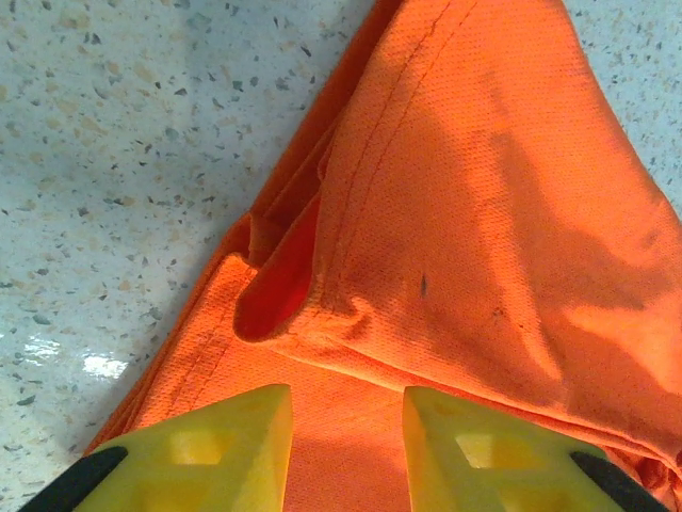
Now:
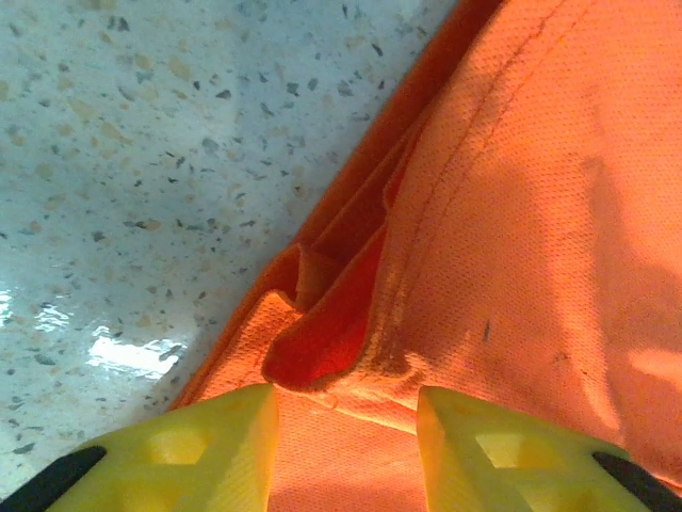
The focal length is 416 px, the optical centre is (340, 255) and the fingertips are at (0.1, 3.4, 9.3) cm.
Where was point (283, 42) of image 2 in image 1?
[227, 48]
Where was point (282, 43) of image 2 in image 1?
[226, 49]
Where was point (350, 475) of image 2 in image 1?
[319, 430]
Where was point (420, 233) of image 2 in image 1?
[352, 197]
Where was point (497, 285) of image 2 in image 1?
[427, 244]
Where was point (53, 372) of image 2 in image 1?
[49, 331]
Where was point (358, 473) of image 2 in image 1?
[327, 428]
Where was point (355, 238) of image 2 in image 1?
[300, 208]
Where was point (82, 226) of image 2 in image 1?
[69, 203]
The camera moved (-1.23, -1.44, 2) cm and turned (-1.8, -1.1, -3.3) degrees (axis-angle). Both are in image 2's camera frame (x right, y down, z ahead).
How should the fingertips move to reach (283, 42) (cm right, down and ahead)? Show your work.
Same point in image 1: (227, 48)
Lens distortion: small
Without the rotation = (227, 48) rotated by (1.8, 1.1, 3.3) degrees = (246, 26)
Shift in x = 246 - 283 = -37 px
Pixels from centre = 246 - 340 = -94 px
Depth = (focal length * move right - pixels from centre * move ahead) / shift = (416 * (-1.23) - (-94) * 2) / (-37) = (-511.68 - (-188)) / (-37) = -323.68 / (-37) = 8.7 cm
Right of the camera = (x - centre x) * depth / focal length = (283 - 340) * 8.7 / 416 = -1.2 cm
Down from the camera = (y - centre y) * depth / focal length = (42 - 255) * 8.7 / 416 = -4.5 cm
From the fingertips = (right, down, depth) - fingertips = (-1.2, -4.5, 8.7) - (0.1, 3.4, 9.3) = (-1.3, -7.9, -0.6) cm
Between the fingers? no
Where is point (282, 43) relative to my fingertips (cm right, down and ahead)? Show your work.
Same point in image 1: (226, 49)
Lens distortion: small
Without the rotation = (226, 49) rotated by (1.8, 1.1, 3.3) degrees = (245, 27)
Shift in x = 245 - 282 = -37 px
Pixels from centre = 245 - 340 = -95 px
Depth = (focal length * move right - pixels from centre * move ahead) / shift = (416 * (-1.23) - (-95) * 2) / (-37) = (-511.68 - (-190)) / (-37) = -321.68 / (-37) = 8.7 cm
Right of the camera = (x - centre x) * depth / focal length = (282 - 340) * 8.7 / 416 = -1.2 cm
Down from the camera = (y - centre y) * depth / focal length = (43 - 255) * 8.7 / 416 = -4.4 cm
From the fingertips = (right, down, depth) - fingertips = (-1.2, -4.4, 8.7) - (0.1, 3.4, 9.3) = (-1.3, -7.8, -0.6) cm
Between the fingers? no
